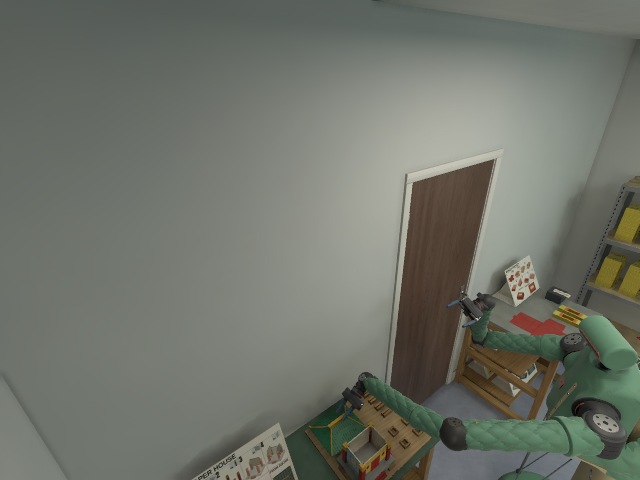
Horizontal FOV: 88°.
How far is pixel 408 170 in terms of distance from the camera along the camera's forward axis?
5.151 feet

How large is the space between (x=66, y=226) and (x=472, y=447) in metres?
1.54

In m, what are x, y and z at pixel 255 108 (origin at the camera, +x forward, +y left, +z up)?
(1.018, 0.199, 0.406)

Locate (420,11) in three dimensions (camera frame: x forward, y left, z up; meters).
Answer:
(1.275, -0.389, 0.884)

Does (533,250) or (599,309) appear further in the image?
(599,309)

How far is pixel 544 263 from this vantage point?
11.349 feet

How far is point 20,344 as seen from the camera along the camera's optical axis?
861 millimetres

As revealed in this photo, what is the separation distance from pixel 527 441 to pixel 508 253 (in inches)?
71.27

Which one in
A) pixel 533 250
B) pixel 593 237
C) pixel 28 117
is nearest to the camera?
pixel 28 117

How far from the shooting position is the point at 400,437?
168.1 centimetres

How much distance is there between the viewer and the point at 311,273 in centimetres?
141.9

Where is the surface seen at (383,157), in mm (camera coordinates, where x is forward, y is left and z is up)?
(1436, -277, 359)

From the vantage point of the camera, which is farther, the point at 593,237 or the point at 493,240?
the point at 593,237

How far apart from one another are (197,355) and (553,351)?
1.73 meters

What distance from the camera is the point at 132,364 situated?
1.07m

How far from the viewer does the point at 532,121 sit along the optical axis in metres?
2.16

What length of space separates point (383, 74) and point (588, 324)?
4.371 feet

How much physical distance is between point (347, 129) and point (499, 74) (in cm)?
107.5

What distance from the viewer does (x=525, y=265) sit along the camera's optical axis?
9.093 ft

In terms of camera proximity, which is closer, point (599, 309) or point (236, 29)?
point (236, 29)

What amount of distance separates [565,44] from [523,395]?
2666 millimetres

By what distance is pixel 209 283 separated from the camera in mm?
1136

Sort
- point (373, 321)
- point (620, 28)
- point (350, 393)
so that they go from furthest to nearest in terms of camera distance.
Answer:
point (620, 28) > point (373, 321) > point (350, 393)
